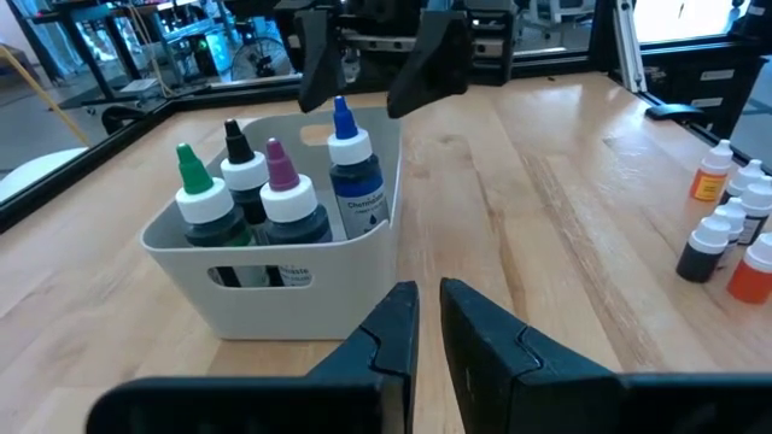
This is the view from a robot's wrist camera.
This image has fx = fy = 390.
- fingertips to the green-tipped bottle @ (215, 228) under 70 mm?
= no
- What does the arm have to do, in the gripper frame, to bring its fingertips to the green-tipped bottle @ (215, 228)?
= 106 mm left, 22 mm down, 104 mm forward
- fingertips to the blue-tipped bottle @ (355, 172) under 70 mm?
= no
